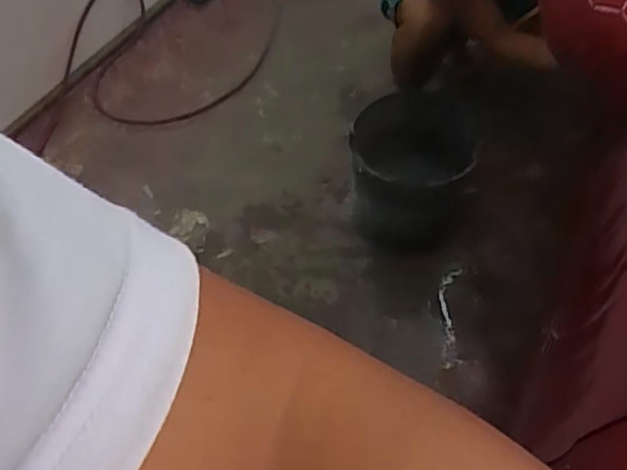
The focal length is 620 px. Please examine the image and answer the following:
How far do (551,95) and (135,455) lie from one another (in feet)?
5.193

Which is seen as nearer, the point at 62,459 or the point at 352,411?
the point at 62,459

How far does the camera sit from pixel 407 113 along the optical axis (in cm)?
148.7

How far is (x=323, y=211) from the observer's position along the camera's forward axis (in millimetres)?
1670

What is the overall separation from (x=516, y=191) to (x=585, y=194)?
20.0cm

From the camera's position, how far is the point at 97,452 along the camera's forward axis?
0.142m

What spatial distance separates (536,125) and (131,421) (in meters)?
1.617

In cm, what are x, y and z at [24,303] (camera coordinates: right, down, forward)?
(-6.6, 1.6, 14.1)

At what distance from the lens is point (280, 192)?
1698 millimetres

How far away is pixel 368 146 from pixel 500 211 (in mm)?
430

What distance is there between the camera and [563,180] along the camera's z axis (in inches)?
65.70

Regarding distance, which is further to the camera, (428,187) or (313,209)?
(313,209)

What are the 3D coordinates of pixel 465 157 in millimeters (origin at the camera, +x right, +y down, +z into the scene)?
(357, -183, 1445)

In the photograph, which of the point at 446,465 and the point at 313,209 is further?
the point at 313,209

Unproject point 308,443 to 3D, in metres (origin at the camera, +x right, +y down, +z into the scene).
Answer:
(-0.001, 0.057, 0.169)

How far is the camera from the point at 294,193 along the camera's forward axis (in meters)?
1.677

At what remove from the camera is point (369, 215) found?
1.583 meters

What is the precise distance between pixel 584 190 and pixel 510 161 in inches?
8.97

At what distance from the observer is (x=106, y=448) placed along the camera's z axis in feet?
0.469

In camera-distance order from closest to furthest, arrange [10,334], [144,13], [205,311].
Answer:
[10,334] → [205,311] → [144,13]

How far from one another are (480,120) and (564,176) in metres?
0.312

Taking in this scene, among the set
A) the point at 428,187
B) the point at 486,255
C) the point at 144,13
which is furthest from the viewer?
the point at 144,13

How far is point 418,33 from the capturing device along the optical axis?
160.7cm
